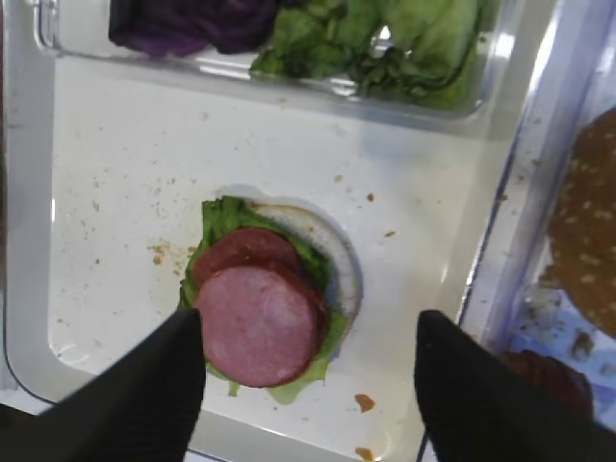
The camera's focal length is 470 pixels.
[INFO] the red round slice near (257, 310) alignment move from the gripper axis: left: 0.024 m, down: 0.049 m
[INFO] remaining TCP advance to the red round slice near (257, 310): 0.092 m
